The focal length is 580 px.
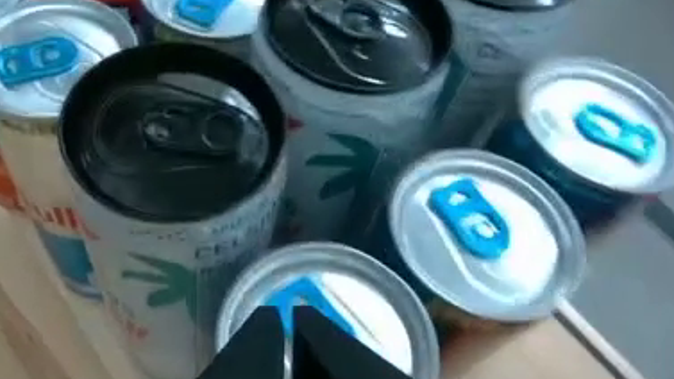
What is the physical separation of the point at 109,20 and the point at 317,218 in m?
0.091

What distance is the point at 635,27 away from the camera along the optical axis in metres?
1.916

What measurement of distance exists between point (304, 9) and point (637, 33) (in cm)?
198.5

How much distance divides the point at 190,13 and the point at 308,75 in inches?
2.29

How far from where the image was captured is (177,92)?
0.469ft

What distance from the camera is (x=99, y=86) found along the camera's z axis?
139 millimetres

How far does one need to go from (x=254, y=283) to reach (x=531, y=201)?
82mm

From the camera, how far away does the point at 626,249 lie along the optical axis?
1.463m

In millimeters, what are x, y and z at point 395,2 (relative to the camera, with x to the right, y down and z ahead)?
(16, -53, 174)

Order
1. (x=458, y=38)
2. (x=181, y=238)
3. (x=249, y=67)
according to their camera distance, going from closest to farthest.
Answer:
(x=181, y=238) → (x=249, y=67) → (x=458, y=38)

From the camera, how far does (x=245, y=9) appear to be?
0.190 m

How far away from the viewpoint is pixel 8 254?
307 millimetres

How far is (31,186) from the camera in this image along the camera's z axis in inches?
6.89

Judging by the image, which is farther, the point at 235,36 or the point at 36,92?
the point at 235,36

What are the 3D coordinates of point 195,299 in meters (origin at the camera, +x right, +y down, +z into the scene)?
(-0.038, 0.029, 0.149)

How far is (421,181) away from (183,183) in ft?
0.229

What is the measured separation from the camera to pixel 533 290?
0.154 metres

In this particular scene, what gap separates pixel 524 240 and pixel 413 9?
0.071 m

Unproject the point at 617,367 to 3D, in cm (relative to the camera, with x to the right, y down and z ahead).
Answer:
(13.7, 8.9, 30.6)

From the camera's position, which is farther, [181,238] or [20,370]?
[20,370]

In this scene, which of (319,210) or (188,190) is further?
(319,210)

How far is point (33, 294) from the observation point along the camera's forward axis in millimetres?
298

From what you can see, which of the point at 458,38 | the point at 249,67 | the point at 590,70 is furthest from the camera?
the point at 590,70
